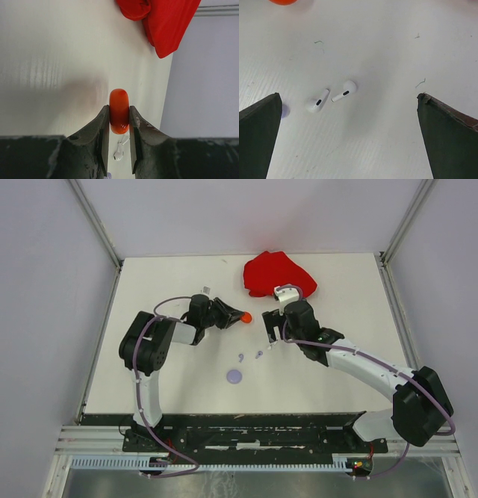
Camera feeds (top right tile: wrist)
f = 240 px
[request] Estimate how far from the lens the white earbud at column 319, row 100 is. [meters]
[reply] Around 0.28 meters
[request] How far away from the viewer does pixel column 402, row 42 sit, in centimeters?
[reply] Around 30 centimeters
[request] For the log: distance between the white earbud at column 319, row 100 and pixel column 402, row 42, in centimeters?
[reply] Around 12 centimeters
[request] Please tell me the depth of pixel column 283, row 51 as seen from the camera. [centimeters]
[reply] Around 29 centimeters
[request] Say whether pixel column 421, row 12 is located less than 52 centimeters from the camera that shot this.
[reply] Yes
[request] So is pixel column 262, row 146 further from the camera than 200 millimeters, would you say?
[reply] No
